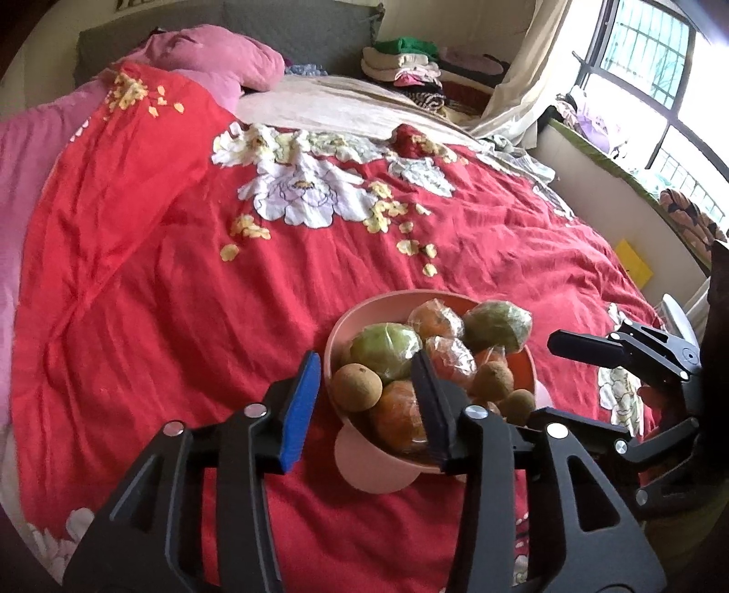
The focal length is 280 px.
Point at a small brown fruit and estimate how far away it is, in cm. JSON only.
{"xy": [356, 388], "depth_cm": 13.6}
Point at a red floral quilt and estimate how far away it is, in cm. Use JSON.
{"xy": [173, 283], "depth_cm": 17.3}
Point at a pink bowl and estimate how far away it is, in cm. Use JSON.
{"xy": [378, 456], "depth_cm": 12.7}
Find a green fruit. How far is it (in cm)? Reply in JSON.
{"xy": [387, 349], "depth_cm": 15.7}
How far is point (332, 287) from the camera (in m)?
0.21
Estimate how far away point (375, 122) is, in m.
0.64
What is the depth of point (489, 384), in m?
0.14
